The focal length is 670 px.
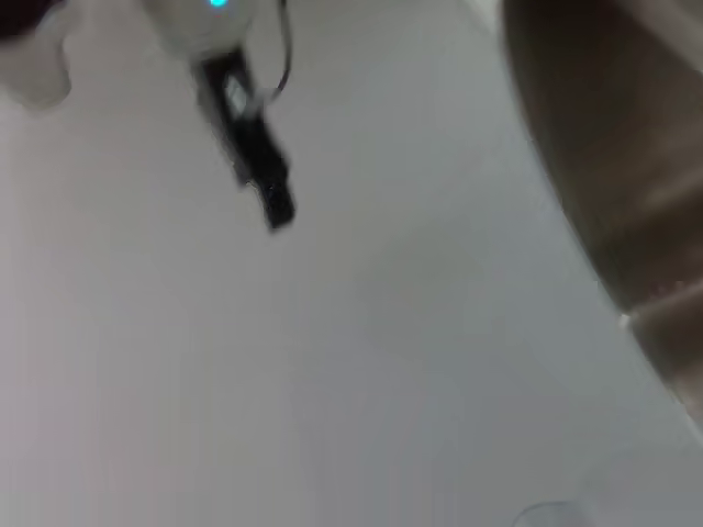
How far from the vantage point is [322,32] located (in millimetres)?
508

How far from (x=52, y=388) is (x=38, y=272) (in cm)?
8.7

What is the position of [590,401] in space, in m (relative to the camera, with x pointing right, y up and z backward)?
(0.159, -0.087, -0.435)

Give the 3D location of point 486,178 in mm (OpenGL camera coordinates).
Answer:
(99, 62, -469)

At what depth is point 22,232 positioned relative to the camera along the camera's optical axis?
511mm

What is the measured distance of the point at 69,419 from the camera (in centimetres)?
48.0

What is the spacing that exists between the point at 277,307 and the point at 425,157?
15.1 centimetres

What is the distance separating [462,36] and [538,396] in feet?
0.859

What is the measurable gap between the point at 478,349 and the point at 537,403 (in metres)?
0.051

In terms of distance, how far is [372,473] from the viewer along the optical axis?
446mm

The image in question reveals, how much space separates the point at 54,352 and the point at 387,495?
0.850 feet

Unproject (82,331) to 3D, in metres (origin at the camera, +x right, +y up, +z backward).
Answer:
(-0.190, -0.047, -0.491)

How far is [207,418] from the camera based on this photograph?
467 millimetres

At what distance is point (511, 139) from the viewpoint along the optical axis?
0.471m

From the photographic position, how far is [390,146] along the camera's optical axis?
0.483 meters

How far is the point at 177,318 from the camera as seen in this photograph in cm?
48.2

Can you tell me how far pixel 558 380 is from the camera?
440mm

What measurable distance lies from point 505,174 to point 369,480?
229mm
